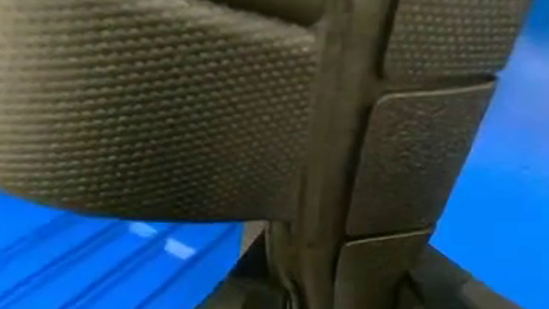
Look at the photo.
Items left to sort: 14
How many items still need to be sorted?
There are 14 items left to sort.
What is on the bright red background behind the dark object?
The background is blue, not red.
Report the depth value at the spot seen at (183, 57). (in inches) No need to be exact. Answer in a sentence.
The distance from the camera to the spot seen at (183, 57) is 2 inches.
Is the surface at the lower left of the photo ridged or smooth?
Ridged
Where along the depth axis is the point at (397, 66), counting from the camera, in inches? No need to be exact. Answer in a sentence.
From the lens, the point at (397, 66) is about 2 inches away.
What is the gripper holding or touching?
Can't tell; a dark object blocks the view.
